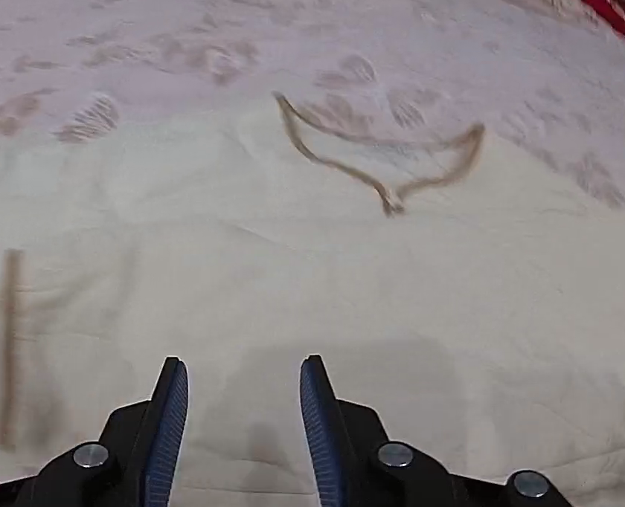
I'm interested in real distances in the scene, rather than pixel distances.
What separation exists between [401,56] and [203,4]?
295 millimetres

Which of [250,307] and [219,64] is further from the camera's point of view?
[219,64]

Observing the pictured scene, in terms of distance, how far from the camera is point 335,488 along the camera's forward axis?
76 mm

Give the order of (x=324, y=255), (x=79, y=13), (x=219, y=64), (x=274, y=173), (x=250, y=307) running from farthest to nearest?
(x=79, y=13) → (x=219, y=64) → (x=274, y=173) → (x=324, y=255) → (x=250, y=307)

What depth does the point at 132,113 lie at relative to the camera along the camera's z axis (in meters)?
0.364

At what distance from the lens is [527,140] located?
1.472 ft

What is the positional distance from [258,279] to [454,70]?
442 mm

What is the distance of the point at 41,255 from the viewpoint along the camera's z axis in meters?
0.217

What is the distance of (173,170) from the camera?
0.279 m

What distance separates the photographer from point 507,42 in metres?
0.709

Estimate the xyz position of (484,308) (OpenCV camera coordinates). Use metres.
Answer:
(0.101, 0.032, 0.254)

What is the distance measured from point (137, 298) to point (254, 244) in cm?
7.3

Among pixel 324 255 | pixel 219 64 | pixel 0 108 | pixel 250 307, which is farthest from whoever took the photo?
pixel 219 64

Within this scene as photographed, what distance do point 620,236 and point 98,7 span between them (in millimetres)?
692

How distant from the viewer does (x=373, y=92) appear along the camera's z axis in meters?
0.453

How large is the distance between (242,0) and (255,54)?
0.214 meters

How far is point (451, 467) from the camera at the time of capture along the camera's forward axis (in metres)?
0.187

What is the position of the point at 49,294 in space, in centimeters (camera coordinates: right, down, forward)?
(-13.2, 2.2, 20.4)

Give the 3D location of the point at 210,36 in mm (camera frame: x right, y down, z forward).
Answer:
(-116, -263, 499)

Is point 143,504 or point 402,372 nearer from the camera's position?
point 143,504

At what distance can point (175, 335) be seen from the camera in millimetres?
207

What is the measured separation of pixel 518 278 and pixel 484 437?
0.113 m

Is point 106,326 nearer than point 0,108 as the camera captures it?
Yes
